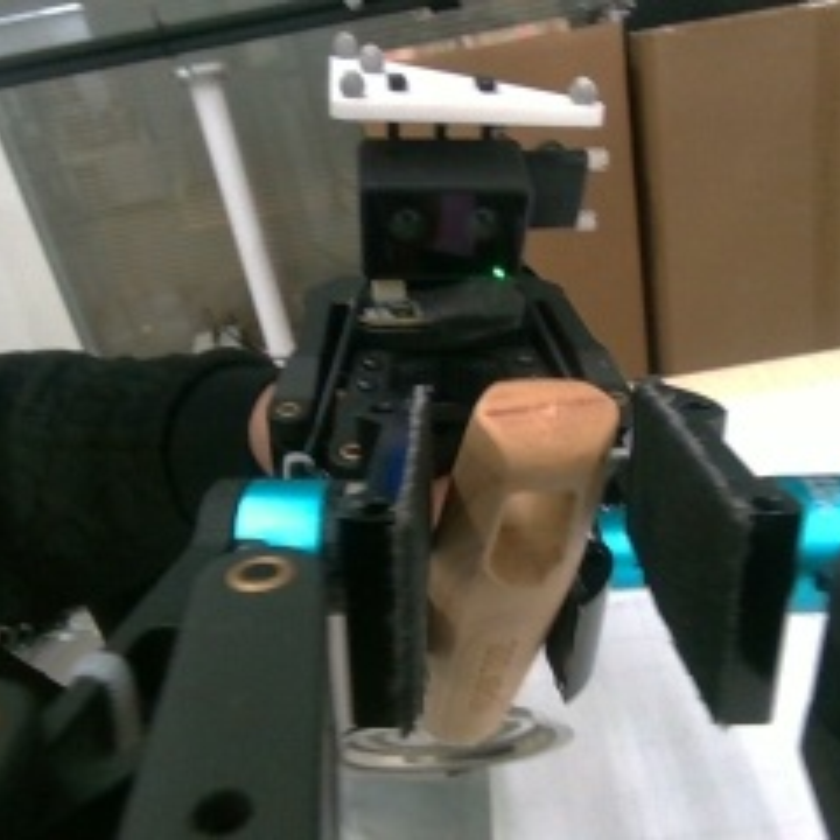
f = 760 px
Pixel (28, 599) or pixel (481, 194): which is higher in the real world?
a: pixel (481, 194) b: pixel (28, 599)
a

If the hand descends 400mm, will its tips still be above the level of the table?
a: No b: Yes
a

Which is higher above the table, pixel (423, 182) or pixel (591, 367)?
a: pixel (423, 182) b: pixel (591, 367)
a

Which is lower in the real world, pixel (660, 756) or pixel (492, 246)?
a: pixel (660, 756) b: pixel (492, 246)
a

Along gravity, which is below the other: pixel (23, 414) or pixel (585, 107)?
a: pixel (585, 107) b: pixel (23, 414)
b

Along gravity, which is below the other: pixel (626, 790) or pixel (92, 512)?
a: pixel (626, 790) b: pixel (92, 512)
a

